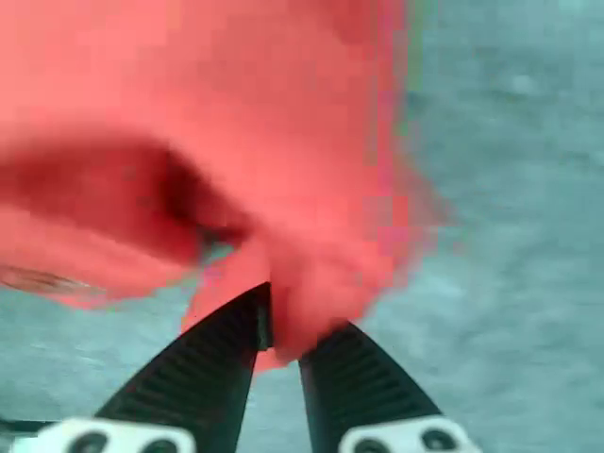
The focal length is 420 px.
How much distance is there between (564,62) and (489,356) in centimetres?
12.8

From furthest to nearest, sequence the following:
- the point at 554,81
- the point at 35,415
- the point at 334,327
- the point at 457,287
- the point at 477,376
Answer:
the point at 35,415
the point at 477,376
the point at 457,287
the point at 554,81
the point at 334,327

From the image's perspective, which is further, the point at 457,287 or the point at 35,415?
the point at 35,415

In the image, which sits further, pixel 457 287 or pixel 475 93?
pixel 457 287

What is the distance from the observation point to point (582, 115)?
0.138 metres

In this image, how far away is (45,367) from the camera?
22.1cm

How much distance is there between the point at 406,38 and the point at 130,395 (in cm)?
12.0

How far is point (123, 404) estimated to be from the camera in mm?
82

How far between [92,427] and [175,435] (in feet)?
0.045

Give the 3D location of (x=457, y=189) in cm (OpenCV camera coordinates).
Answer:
(5.3, -1.4, 15.4)

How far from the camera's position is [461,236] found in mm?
164

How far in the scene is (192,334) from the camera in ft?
0.344

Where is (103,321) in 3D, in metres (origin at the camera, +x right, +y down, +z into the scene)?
(-0.098, 0.044, 0.201)

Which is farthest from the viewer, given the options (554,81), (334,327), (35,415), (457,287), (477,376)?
(35,415)

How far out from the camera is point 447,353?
0.647 feet

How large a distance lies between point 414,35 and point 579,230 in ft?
0.316

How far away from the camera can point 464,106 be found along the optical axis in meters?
0.139

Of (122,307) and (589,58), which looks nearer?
(589,58)

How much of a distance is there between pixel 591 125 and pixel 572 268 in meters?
0.059

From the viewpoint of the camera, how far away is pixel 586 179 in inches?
5.88

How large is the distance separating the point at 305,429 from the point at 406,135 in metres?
0.170

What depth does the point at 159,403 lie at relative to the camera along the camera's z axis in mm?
83

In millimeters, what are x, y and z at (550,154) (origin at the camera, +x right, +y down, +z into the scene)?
(81, -25, 145)
